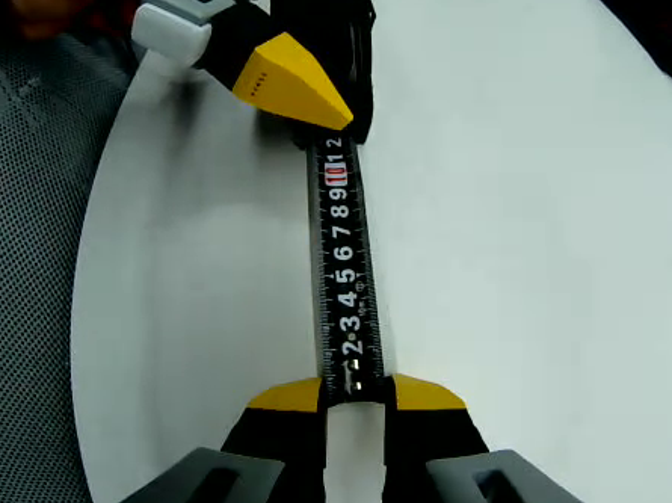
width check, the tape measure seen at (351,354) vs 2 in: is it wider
No.
